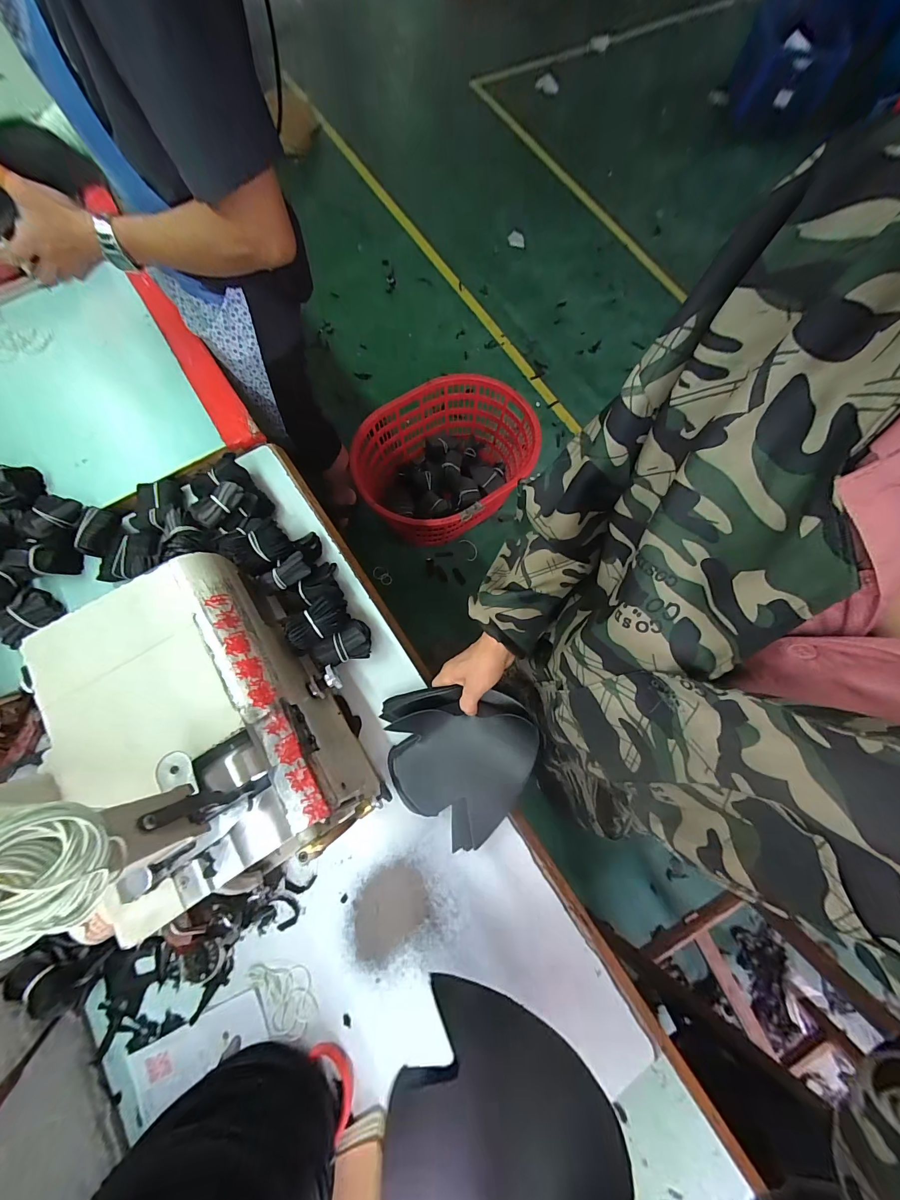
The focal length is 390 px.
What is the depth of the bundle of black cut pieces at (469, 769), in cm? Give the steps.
Opposite edges: (455, 686), (455, 852)
Physical size ≈ 20.8 cm
Apparent size = 852 − 686 = 166 px
Depth = focal length × physical size / apparent size = 390 × 20.8 / 166 = 48.9 cm
